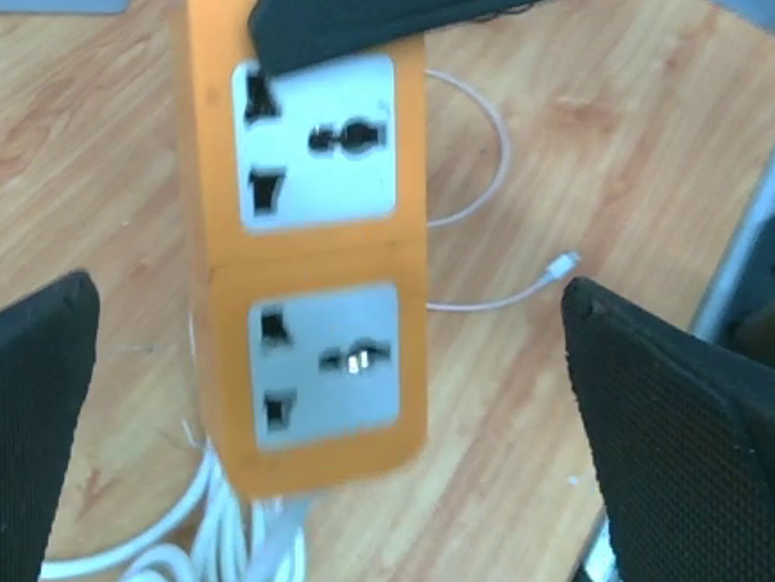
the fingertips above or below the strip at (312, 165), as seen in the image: below
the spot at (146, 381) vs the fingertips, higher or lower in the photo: lower
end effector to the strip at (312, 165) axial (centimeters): 3
